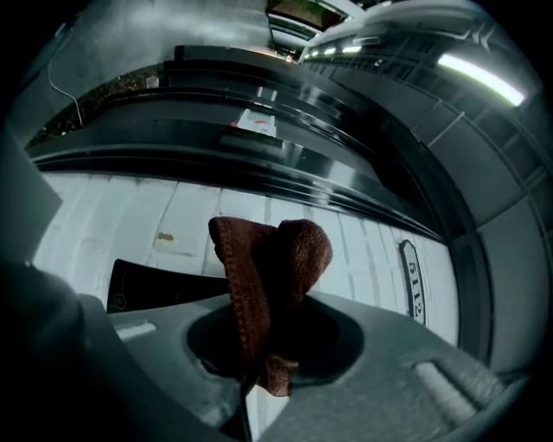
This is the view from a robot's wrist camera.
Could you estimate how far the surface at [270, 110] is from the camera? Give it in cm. About 76.2 centimeters.
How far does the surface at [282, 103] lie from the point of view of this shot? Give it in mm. It's 1314 millimeters away.
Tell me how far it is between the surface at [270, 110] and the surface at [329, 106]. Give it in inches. Around 48.9 inches, point to point.
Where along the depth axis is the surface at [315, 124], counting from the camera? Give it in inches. Maybe 33.1 inches.
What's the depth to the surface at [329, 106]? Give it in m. Approximately 1.375 meters.
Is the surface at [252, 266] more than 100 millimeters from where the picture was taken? no
